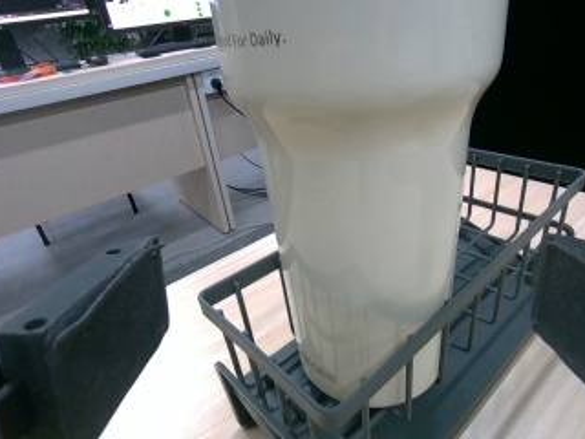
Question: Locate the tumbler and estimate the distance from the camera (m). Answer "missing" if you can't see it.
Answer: (x=370, y=183), 0.129 m

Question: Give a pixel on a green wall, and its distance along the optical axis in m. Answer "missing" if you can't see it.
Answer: missing

